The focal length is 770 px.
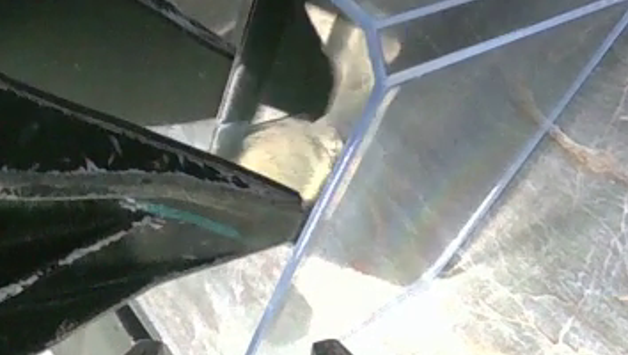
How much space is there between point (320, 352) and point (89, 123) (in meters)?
0.06

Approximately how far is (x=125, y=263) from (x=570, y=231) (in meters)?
0.09

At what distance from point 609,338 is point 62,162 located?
0.11 m

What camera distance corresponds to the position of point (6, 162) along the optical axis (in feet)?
0.27

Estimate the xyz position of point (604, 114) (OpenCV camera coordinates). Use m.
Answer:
(0.050, -0.010, 0.140)

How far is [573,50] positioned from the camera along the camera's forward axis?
0.448 feet

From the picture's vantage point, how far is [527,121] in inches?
5.78

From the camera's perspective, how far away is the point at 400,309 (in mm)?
195

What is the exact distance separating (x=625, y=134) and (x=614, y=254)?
0.076 feet

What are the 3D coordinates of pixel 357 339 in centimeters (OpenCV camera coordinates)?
(1.2, 4.6, 21.3)

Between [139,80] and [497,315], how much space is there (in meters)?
0.09

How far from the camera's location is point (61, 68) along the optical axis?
137 millimetres

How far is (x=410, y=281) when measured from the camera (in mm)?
185

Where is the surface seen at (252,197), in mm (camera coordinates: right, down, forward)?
(-10, 3, 124)

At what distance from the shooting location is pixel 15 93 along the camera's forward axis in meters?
0.09

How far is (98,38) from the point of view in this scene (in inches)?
5.31

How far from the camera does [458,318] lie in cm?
18.1

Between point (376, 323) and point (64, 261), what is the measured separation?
109 millimetres
